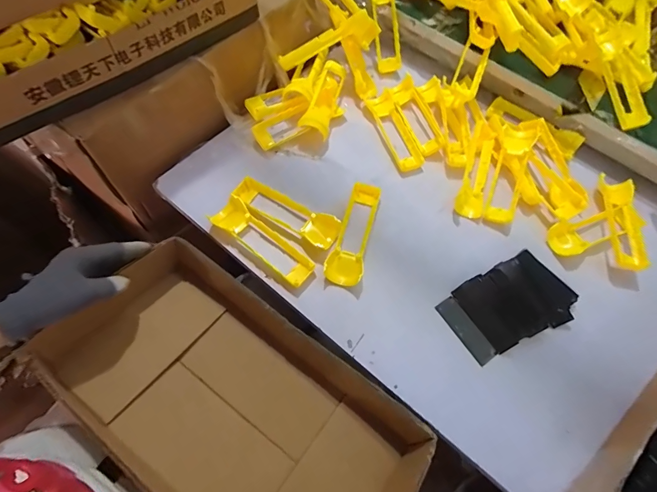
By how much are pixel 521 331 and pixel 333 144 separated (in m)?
0.397

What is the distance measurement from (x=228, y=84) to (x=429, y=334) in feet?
1.587

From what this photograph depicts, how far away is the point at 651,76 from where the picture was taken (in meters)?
0.593

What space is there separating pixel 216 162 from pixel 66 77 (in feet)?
0.702

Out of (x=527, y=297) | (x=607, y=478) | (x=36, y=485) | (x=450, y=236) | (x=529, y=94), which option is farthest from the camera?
(x=529, y=94)

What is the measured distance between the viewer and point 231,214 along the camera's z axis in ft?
1.716

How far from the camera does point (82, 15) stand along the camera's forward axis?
0.417 metres

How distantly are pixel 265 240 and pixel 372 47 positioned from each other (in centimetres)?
43.8

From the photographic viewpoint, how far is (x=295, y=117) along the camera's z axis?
0.607m

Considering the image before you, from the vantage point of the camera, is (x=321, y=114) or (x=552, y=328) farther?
(x=321, y=114)

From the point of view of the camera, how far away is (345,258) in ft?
1.650

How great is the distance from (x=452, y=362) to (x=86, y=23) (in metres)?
0.605

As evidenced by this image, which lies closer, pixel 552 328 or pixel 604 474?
pixel 604 474

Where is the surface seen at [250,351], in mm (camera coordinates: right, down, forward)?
(-107, 145, 499)

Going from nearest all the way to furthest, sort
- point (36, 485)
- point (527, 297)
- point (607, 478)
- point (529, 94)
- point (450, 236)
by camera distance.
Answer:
1. point (36, 485)
2. point (607, 478)
3. point (527, 297)
4. point (450, 236)
5. point (529, 94)

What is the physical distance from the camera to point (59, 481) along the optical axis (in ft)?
0.855

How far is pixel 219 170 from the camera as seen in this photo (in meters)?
0.575

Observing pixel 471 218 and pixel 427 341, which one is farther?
pixel 471 218

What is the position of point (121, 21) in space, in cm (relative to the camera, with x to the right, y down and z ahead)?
(-24.8, -27.0, 43.5)

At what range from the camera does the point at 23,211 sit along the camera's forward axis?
994 millimetres

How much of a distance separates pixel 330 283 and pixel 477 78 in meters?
0.430

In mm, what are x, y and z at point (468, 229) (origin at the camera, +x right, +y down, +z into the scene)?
(214, -25, 552)

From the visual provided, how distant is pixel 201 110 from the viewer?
21.72 inches
